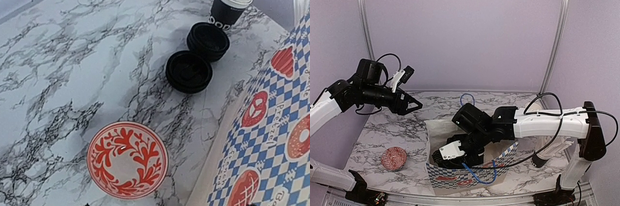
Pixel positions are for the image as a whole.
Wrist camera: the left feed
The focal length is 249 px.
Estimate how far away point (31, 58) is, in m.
0.448
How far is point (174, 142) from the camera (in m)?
0.424
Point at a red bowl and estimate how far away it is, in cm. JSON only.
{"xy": [127, 160], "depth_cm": 37.7}
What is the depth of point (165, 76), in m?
0.494
